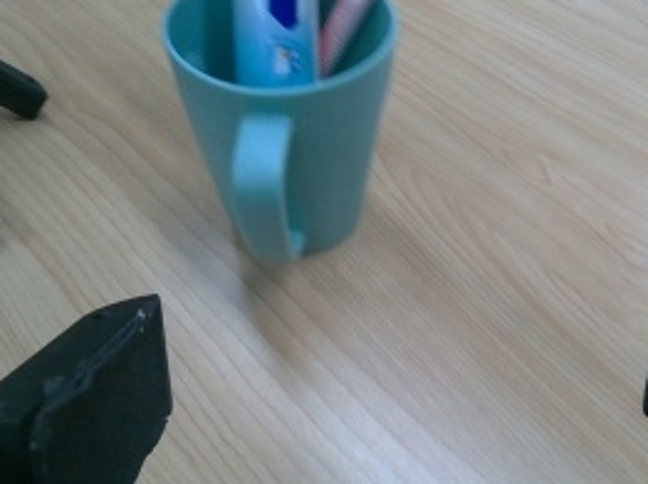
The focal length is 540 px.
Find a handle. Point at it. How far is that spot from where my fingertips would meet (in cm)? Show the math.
Where the fingertips would meet: at (402, 317), depth ≈ 11.2 cm
Handle: at (263, 132), depth ≈ 18.0 cm
Ahead = object depth - fingertip depth = 18.0 - 11.2 = 6.8 cm
Right of the fingertips ≈ -4.1 cm
Down from the fingertips ≈ -5.8 cm
Distance = √(ahead² + right² + down²) = √(6.8² + (-4.1)² + (-5.8)²) = 9.8 cm
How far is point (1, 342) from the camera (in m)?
0.23
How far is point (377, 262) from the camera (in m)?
0.26
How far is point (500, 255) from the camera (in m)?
0.27
